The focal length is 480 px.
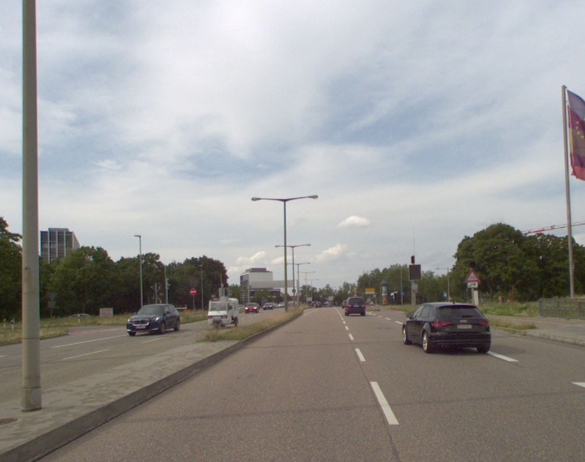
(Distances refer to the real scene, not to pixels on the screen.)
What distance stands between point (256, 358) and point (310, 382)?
3766mm

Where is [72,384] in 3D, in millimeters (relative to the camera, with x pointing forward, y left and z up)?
(7634, 3545, -2468)

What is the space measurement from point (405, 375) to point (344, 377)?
1236 millimetres

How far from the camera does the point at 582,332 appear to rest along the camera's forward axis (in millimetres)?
16470

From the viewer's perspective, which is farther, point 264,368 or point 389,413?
point 264,368

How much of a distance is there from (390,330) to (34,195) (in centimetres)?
1858

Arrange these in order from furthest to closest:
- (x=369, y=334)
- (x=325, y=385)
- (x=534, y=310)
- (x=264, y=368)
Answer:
(x=534, y=310) → (x=369, y=334) → (x=264, y=368) → (x=325, y=385)

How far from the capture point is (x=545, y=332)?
17.3m

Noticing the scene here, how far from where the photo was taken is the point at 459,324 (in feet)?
39.3

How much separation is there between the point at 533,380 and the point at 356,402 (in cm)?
381

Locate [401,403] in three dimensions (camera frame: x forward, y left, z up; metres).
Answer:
(6.66, -1.59, -2.46)

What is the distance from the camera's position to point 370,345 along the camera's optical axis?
15.2 m

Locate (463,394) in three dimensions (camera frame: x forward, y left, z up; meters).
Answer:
(7.23, -2.70, -2.53)

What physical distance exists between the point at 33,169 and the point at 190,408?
11.9ft

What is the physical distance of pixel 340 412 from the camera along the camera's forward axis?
243 inches

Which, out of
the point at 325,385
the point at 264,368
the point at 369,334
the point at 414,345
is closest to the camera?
the point at 325,385

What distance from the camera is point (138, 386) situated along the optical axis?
7231 mm

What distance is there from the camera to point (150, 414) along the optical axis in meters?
6.29

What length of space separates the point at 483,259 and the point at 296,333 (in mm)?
52628

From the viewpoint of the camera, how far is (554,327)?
19.2 meters

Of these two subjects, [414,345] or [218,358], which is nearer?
[218,358]

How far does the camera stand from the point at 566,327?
61.9 feet

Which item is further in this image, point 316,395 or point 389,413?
point 316,395
